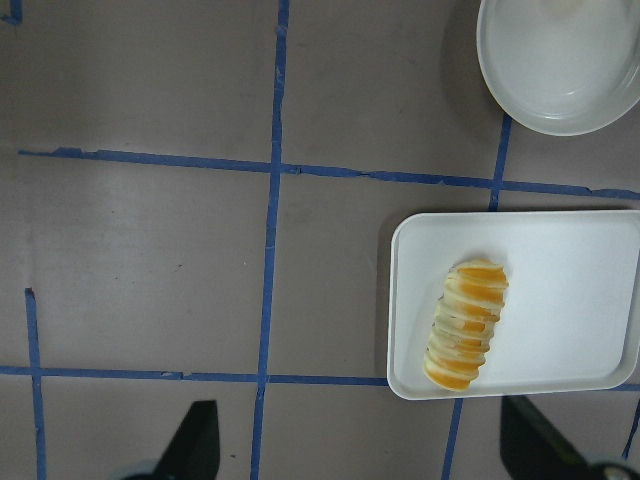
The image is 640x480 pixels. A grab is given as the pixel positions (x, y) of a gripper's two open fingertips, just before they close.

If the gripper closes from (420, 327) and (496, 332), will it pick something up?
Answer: Yes

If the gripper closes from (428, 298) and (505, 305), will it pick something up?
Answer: Yes

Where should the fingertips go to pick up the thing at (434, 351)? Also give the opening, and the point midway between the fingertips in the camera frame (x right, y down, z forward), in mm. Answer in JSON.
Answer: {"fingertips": [[424, 311], [498, 325]], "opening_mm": 89, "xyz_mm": [155, 88, 516]}

